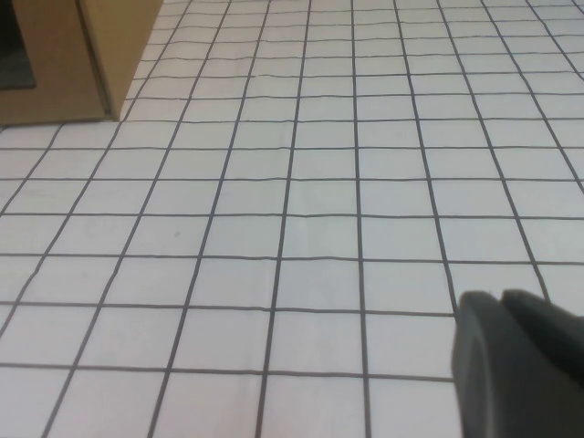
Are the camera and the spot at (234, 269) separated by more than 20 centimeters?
yes
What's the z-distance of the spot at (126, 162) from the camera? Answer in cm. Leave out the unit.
41.7
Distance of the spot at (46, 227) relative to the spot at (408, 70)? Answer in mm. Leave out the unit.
336
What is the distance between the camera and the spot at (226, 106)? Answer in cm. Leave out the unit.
47.5
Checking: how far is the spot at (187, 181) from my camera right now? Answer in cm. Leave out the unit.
39.5
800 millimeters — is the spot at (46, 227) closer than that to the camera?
yes
